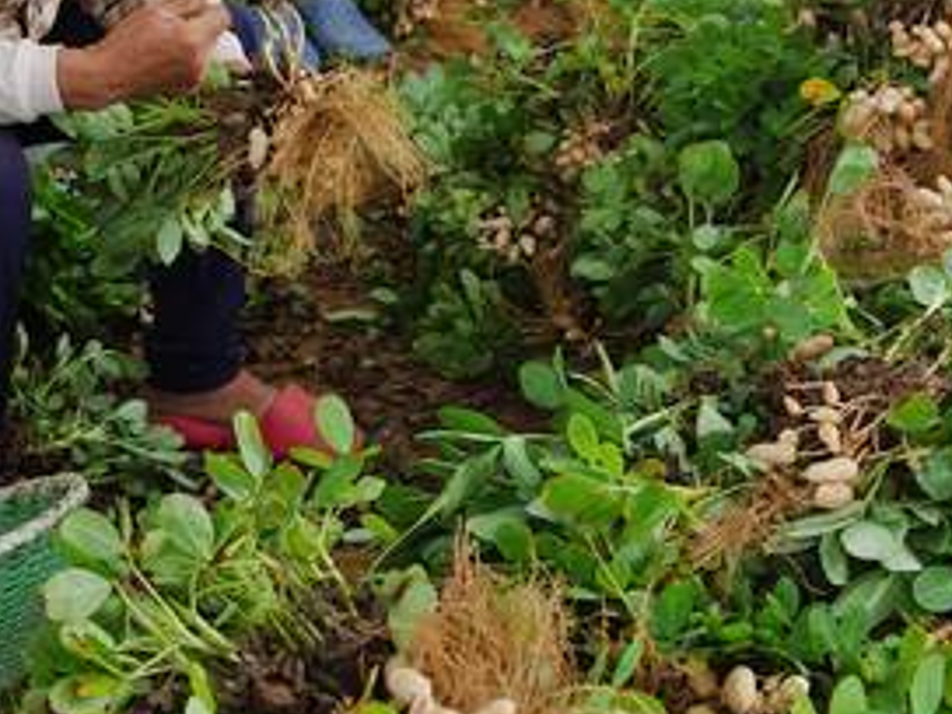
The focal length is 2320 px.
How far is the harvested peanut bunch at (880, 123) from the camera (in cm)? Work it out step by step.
Edges: (837, 124), (932, 124)
Real span ≈ 11.4 cm
Span in the image = 932 - 837 = 95 px
Depth = focal length · real span / span in the image = 2320 · 11.4 / 95 = 278.4 cm
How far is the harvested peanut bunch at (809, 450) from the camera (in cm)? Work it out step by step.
Edges: (756, 443), (845, 508)
Real span ≈ 9.7 cm
Span in the image = √((845 - 756)² + (508 - 443)²) = 110 px
Depth = focal length · real span / span in the image = 2320 · 9.7 / 110 = 204.6 cm
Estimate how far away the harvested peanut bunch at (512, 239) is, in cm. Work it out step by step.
Edges: (476, 234), (558, 239)
Real span ≈ 11.9 cm
Span in the image = √((558 - 476)² + (239 - 234)²) = 82 px
Depth = focal length · real span / span in the image = 2320 · 11.9 / 82 = 336.7 cm
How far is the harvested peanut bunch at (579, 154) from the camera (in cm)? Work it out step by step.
Edges: (609, 119), (558, 178)
Real span ≈ 10.9 cm
Span in the image = √((609 - 558)² + (178 - 119)²) = 78 px
Depth = focal length · real span / span in the image = 2320 · 10.9 / 78 = 324.2 cm
